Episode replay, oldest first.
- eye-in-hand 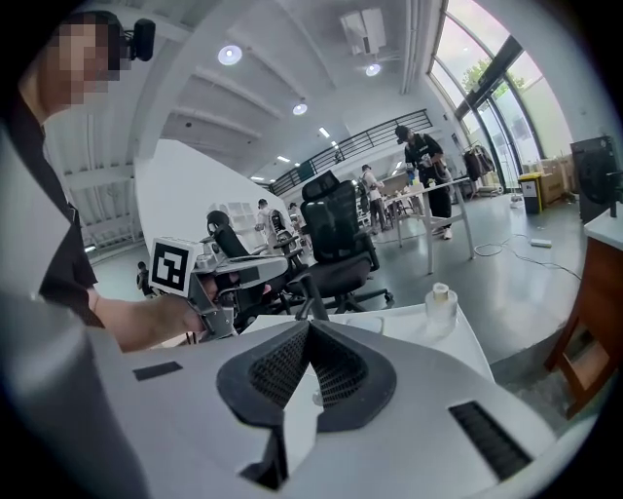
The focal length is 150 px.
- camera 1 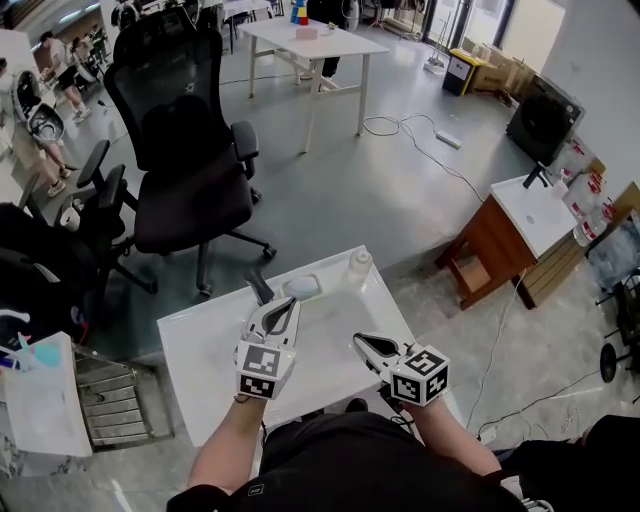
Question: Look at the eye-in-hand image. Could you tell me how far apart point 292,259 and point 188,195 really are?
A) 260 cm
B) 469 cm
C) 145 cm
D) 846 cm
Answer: A)

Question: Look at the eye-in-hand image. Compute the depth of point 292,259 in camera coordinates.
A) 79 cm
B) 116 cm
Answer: B)

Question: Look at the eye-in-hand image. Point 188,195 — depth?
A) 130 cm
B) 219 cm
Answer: B)

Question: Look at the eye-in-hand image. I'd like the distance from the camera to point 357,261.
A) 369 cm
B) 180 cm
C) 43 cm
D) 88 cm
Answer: D)

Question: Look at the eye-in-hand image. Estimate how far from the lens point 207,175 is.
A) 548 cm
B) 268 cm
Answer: B)

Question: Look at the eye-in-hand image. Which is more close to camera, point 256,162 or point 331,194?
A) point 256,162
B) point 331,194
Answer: B)

